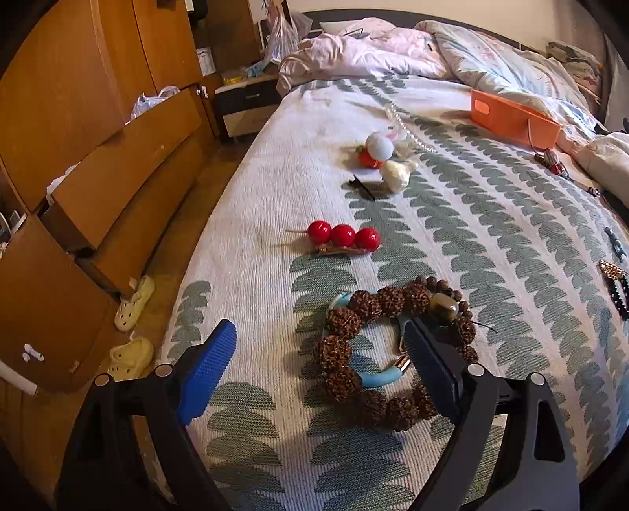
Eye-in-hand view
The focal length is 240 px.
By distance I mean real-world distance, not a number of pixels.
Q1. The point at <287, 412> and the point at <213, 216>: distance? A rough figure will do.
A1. That's roughly 25 cm.

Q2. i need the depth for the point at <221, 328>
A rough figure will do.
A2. Depth: 10 cm.

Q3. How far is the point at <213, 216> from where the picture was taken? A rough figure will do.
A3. Maybe 29 cm.

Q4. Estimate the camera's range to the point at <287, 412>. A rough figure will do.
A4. 11 cm from the camera.

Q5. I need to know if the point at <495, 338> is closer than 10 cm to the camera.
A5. no

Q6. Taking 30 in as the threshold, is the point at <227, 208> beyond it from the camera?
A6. no

